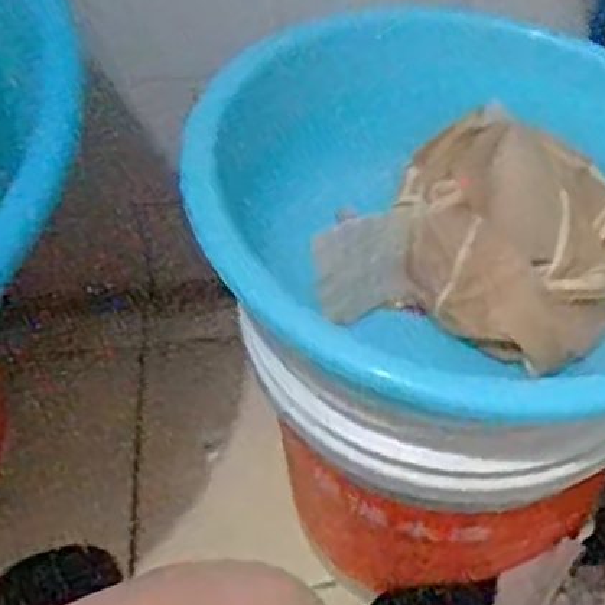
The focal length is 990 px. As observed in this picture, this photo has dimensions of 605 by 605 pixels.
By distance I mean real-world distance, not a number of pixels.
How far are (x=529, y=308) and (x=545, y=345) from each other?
0.026 metres

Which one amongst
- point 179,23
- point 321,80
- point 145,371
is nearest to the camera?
point 321,80

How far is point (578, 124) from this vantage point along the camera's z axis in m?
0.688

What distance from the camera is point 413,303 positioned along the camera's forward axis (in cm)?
64.6

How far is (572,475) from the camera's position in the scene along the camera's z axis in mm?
601

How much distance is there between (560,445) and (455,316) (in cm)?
10.0

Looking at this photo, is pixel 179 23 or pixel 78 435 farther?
pixel 78 435

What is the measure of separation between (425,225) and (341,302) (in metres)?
0.073

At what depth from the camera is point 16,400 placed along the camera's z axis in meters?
0.892

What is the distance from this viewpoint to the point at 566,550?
0.757 m

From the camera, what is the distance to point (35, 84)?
2.572 ft

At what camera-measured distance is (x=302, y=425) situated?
0.611 metres

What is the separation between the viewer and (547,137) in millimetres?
695

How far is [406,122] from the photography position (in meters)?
0.686

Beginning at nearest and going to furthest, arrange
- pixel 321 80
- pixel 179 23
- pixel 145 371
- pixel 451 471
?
pixel 451 471
pixel 321 80
pixel 179 23
pixel 145 371

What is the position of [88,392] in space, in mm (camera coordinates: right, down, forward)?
(-189, 78, 900)

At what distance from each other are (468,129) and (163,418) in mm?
405

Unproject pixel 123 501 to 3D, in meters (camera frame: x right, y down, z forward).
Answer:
(-0.165, 0.183, 0.948)

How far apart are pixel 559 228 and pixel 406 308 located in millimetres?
116

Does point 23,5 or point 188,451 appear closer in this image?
point 23,5

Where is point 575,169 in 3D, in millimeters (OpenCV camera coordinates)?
(192, -93, 682)

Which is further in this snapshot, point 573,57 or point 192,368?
point 192,368

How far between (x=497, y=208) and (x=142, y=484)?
469 millimetres
